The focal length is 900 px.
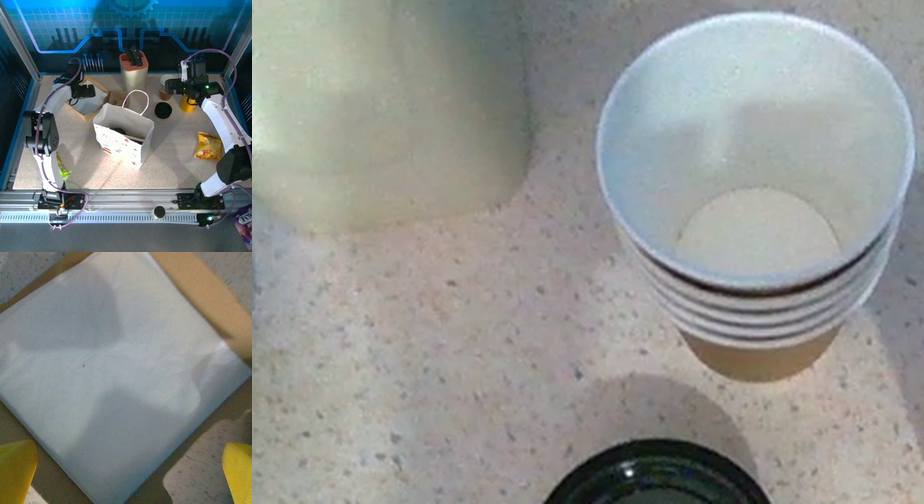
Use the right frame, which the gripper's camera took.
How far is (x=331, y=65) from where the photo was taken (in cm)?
31.3

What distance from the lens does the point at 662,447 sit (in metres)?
0.313

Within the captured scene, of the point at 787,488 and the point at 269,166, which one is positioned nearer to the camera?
the point at 787,488

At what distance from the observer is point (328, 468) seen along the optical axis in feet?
1.250

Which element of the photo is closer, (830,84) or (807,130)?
(830,84)

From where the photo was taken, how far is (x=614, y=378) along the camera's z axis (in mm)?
374

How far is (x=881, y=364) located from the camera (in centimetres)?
35.5

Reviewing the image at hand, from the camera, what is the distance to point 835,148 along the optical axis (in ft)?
0.941

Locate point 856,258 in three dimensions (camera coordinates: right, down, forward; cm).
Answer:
(7.1, 0.2, 23.2)

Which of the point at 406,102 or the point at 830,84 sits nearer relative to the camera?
the point at 830,84

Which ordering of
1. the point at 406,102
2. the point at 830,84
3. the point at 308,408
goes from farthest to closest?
the point at 308,408 > the point at 406,102 > the point at 830,84

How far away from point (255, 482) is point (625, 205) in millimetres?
219

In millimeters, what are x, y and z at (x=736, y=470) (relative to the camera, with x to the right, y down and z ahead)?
(51, 76, 307)

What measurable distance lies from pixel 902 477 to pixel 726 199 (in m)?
0.129

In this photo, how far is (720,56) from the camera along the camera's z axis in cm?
27.0

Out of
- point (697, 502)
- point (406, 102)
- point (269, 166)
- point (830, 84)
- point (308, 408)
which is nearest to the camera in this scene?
point (830, 84)

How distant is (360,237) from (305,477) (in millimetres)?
107

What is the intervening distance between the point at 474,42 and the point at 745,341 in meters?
0.153

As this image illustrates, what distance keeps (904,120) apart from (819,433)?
15.4 centimetres

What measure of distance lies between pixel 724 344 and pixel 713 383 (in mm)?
91

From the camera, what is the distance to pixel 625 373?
1.228ft

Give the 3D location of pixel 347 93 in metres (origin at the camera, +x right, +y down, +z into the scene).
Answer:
(-0.081, -0.054, 0.327)

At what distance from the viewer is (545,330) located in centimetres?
38.9
